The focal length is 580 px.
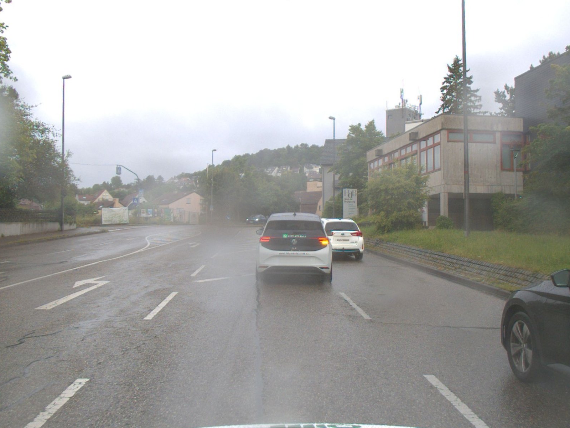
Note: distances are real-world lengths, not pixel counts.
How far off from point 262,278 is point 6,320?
5371 millimetres

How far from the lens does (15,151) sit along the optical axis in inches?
1183

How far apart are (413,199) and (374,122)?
3162 cm

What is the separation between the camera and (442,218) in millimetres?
37336

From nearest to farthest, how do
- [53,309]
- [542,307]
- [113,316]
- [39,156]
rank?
[542,307] < [113,316] < [53,309] < [39,156]

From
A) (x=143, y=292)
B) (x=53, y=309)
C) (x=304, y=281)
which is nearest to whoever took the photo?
(x=53, y=309)

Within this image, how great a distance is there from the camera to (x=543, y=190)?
26653 mm

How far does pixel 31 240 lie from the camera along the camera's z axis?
29005 mm

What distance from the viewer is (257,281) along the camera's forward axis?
12.5 meters

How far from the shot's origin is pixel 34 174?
119 ft

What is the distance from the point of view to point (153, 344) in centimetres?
683

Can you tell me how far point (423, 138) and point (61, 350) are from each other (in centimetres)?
3712

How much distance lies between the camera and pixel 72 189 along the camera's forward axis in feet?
128

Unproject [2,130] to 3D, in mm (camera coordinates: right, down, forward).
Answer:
(-14605, -4138, 29752)

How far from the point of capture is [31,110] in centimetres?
3716

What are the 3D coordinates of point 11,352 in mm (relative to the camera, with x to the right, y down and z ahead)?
(-3016, 1460, 6360)

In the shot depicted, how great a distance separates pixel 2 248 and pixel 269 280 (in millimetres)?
17394

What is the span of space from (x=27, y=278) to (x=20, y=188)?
2485 centimetres

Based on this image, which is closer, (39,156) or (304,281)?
(304,281)

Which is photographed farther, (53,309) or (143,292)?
(143,292)

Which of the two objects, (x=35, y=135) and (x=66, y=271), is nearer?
(x=66, y=271)

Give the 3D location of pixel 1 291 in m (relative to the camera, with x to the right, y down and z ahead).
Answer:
(-5.54, 1.44, 11.27)

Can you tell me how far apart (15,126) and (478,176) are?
28016mm
